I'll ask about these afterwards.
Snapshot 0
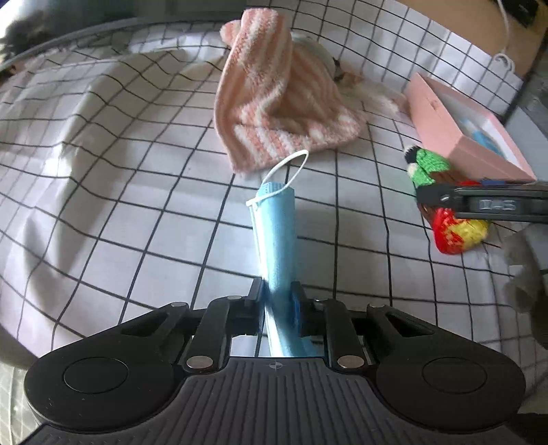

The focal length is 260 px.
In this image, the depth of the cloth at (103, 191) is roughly 19.8 centimetres.
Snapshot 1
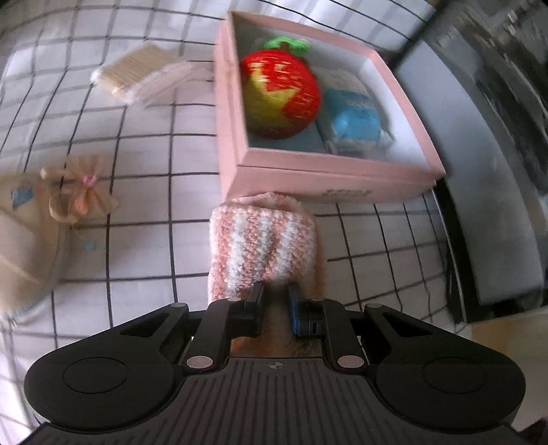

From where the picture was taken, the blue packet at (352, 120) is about 21.4 centimetres away.
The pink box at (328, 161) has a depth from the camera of 15.5 centimetres.
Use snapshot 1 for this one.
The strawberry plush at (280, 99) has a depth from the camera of 16.3 centimetres.
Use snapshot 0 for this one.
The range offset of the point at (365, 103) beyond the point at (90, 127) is 13.1 centimetres.
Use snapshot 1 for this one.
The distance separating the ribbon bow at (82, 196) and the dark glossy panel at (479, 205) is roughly 35.3 centimetres.
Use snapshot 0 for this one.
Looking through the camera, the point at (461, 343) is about 5.5 centimetres away.
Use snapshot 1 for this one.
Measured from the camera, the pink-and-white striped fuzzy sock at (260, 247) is 14.2 centimetres away.
